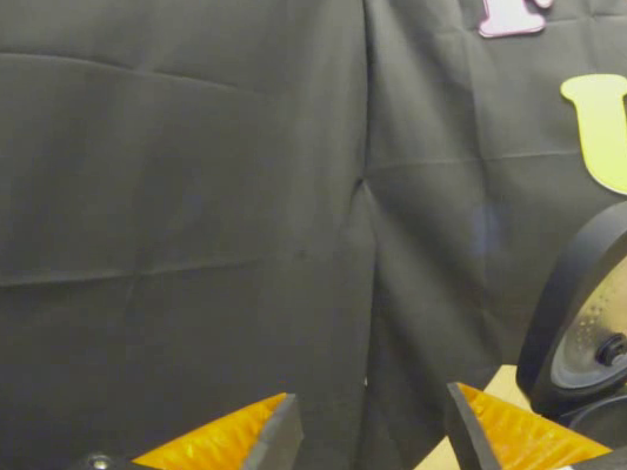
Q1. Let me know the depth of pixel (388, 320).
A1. Pixel (388, 320) appears at a camera distance of 97.0 centimeters.

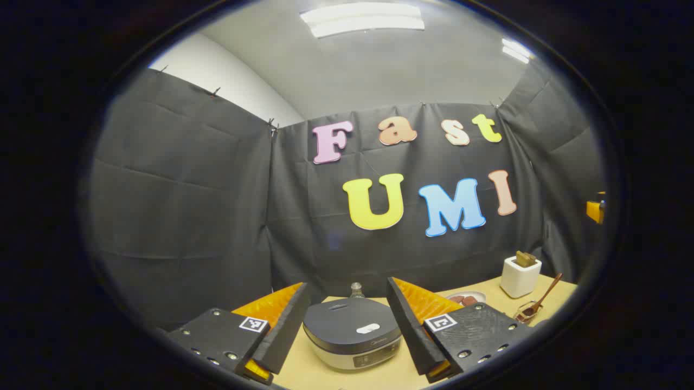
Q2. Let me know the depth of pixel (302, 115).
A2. Pixel (302, 115) appears at a camera distance of 302.8 centimeters.

